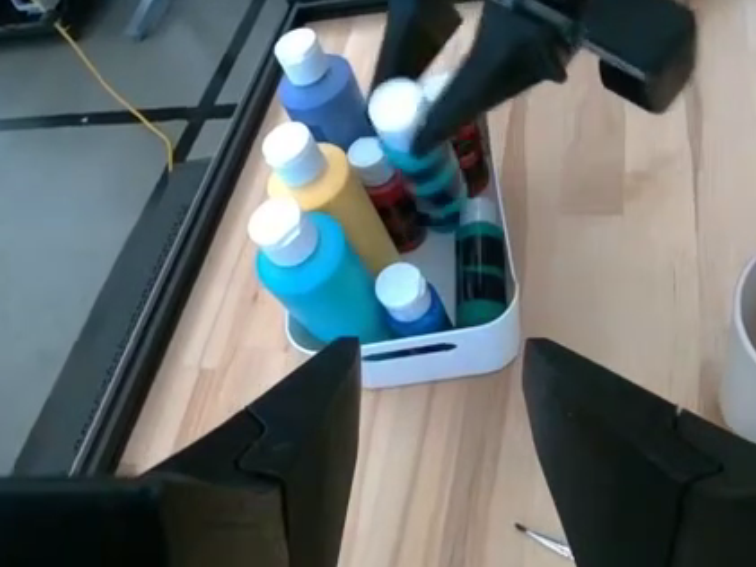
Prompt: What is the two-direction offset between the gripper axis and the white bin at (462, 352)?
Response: Right by 3.0 centimeters, down by 10.8 centimeters.

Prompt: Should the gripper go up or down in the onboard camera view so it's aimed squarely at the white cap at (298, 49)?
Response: Up.

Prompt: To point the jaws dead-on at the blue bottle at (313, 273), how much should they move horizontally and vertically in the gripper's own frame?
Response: Left by 5.0 centimeters, down by 4.5 centimeters.

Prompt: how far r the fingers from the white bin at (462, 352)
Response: 23.5 centimeters.

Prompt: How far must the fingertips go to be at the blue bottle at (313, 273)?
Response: 18.4 centimeters.

